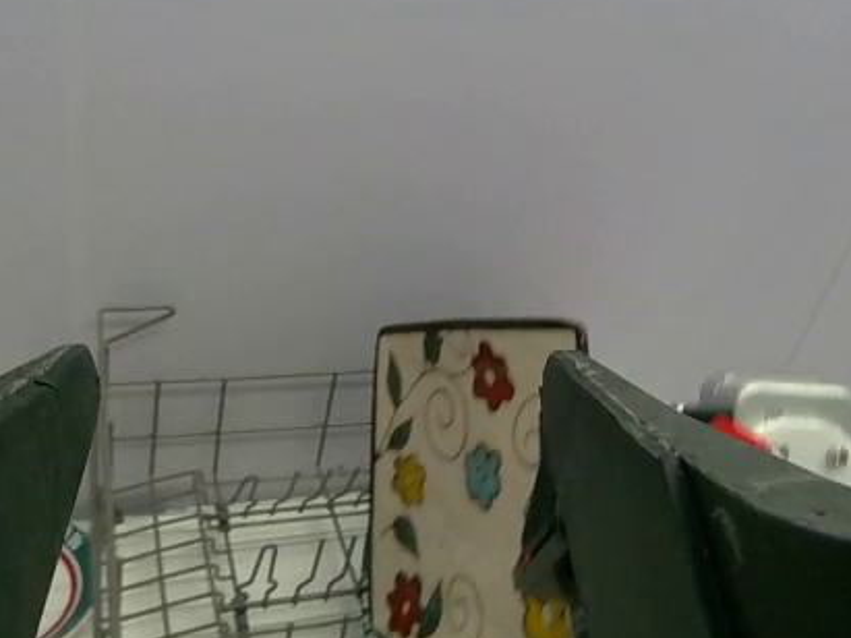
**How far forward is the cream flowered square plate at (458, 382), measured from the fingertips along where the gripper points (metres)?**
approximately 0.183 m

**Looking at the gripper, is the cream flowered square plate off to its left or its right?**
right

